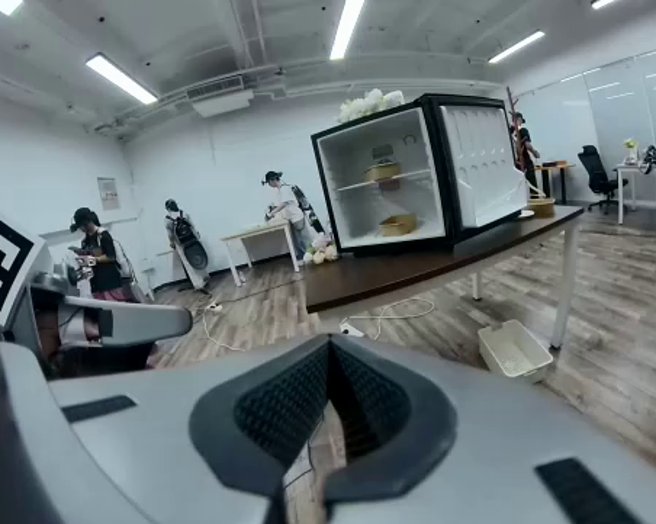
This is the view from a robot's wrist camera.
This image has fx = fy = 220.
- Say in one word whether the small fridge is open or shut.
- Open
- Please tell me the depth of the fridge at column 399, row 174 as seen from the camera.
- The camera is 700 mm from the fridge at column 399, row 174.
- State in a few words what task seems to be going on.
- Placing or retrieving items in a fridge
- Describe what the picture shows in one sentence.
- A gripper's wide-angle camera looks across a bright white room with a wood-look floor, where a small fridge holding baskets sits on a dark-topped table and several people in caps stand in the background.
